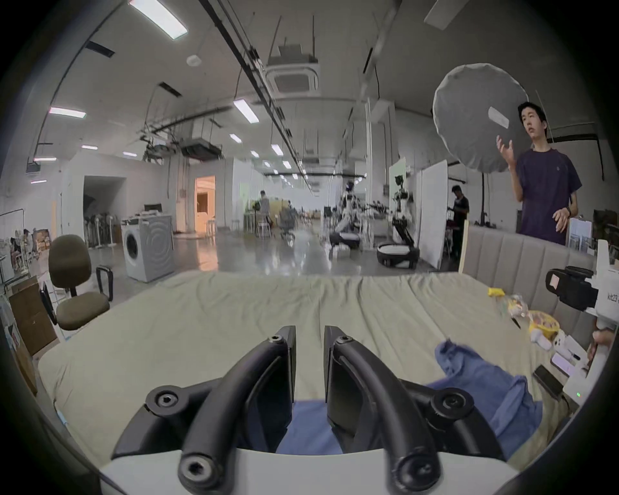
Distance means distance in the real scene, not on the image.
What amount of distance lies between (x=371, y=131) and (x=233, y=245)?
19.044ft

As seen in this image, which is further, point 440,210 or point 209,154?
point 209,154

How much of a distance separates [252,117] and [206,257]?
148.74 inches

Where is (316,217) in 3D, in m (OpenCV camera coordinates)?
(0.248, -1.190, 7.002)

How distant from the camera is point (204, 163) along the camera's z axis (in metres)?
6.280

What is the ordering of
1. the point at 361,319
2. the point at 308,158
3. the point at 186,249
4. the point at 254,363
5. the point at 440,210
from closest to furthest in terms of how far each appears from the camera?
1. the point at 254,363
2. the point at 361,319
3. the point at 440,210
4. the point at 186,249
5. the point at 308,158

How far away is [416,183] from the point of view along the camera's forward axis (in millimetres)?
3337

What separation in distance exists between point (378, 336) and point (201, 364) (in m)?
0.522

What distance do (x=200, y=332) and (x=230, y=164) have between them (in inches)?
291.42

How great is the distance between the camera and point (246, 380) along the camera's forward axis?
0.188 feet

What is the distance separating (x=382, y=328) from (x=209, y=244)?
5053 mm

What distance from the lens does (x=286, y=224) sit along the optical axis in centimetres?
532.6

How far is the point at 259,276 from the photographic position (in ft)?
3.415

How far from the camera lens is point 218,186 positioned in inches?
253.85

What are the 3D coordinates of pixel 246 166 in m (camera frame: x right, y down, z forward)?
(-2.693, -3.496, 7.096)

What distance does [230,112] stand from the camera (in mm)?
5166

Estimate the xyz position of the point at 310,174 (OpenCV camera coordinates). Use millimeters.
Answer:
(26, -3047, 7199)

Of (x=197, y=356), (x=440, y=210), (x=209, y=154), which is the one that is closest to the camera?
(x=197, y=356)

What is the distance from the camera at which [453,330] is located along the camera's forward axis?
0.486 metres

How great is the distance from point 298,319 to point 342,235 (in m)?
3.602

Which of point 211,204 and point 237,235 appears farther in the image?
point 211,204

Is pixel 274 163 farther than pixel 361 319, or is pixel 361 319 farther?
pixel 274 163

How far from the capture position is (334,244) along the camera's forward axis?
4079 millimetres
